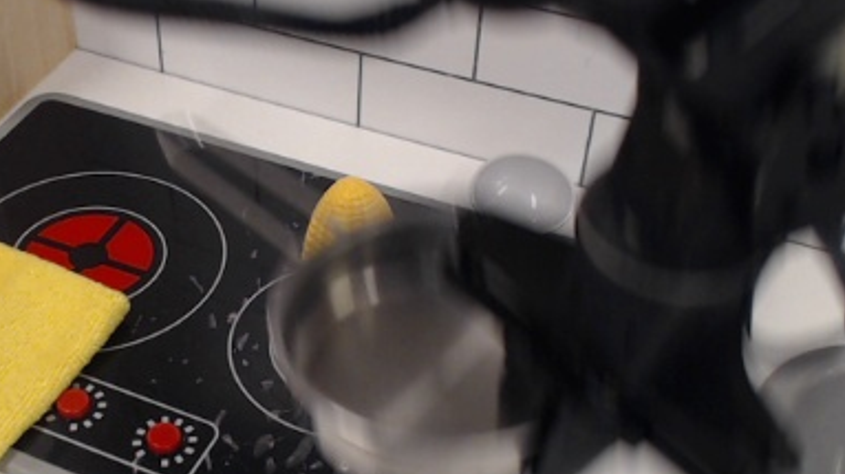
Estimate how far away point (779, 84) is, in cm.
21.6
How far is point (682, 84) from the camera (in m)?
0.209
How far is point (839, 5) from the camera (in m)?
0.203
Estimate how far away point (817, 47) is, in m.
0.211
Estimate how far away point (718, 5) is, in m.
0.196
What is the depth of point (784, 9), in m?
0.200
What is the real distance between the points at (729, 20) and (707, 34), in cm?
0.4
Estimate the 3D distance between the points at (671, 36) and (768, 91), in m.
0.027
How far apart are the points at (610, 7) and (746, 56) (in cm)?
2.5
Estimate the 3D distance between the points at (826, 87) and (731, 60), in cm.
2.3
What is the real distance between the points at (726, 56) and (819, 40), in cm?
1.7
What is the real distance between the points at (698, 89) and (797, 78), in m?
0.018
